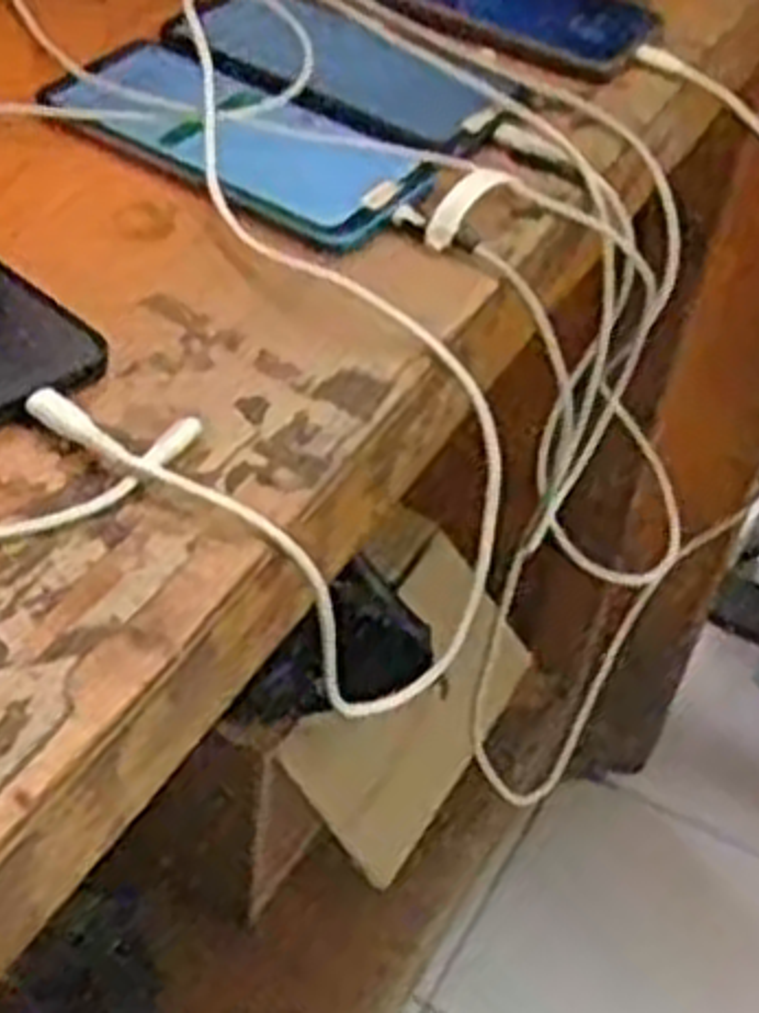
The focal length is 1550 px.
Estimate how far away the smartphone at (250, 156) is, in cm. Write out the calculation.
Edge pixels: (63, 78), (380, 230)
True span across the line of sight ≈ 14.5 cm
Span in pixels = √((380 − 63)² + (230 − 78)²) = 352 px
Distance from the camera = focal length × true span ÷ span in pixels = 1550 × 14.5 ÷ 352 = 63.8 cm
